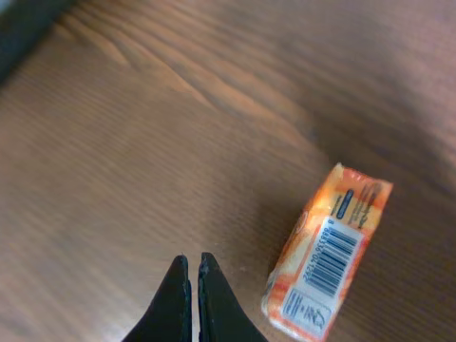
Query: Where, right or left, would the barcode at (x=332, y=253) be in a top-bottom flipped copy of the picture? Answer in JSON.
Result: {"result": "right"}
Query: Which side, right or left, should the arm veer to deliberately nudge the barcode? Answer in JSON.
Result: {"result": "right"}
